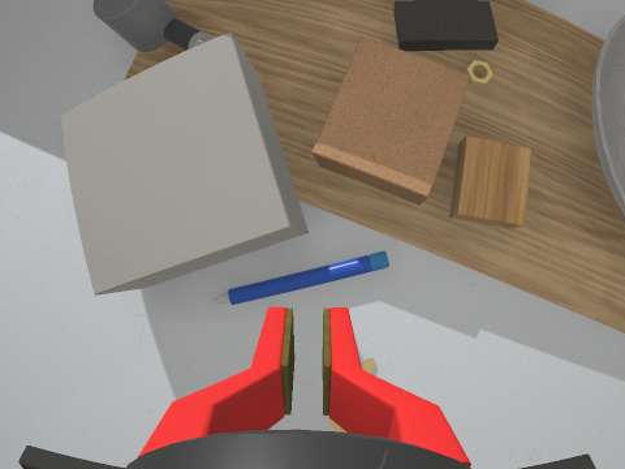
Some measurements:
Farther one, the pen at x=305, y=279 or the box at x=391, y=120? It's the pen.
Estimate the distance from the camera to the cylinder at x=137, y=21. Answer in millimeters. Around 245 mm.
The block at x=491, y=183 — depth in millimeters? I'd say 225 mm.
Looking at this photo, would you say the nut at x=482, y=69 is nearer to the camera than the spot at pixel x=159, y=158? no
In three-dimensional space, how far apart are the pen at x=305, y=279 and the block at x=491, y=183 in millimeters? Roughly 126 mm.
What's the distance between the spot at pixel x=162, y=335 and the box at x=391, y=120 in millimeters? Close to 210 mm.
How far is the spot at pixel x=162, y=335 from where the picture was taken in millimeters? That's 278 mm.
